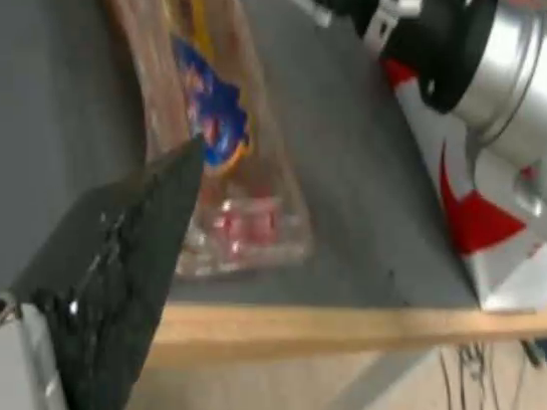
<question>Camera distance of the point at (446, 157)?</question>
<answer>0.483 m.</answer>
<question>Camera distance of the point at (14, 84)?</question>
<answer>0.257 m.</answer>
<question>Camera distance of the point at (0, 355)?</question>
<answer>0.076 m.</answer>
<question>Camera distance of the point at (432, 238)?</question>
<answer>0.459 m.</answer>
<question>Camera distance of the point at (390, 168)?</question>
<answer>0.468 m.</answer>
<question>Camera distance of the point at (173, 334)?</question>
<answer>0.249 m.</answer>
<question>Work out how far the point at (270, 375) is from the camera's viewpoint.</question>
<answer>1.295 m.</answer>
